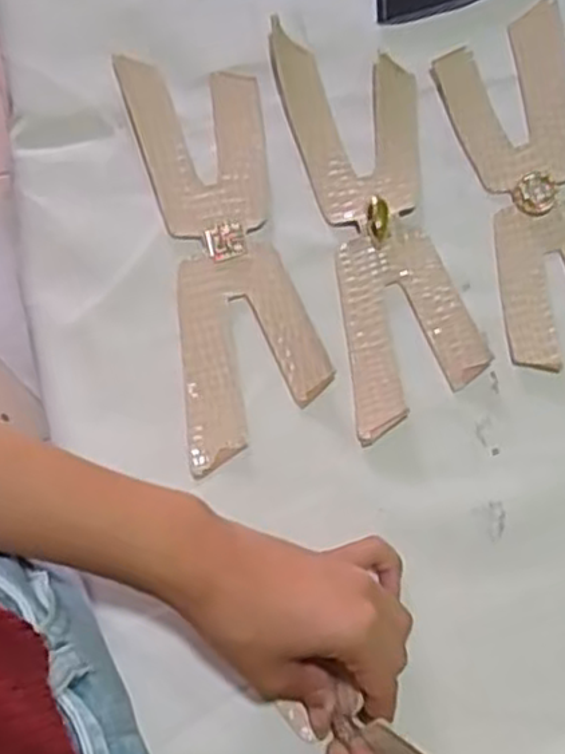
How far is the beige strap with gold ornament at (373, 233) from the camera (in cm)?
49.2
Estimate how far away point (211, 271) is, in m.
0.479
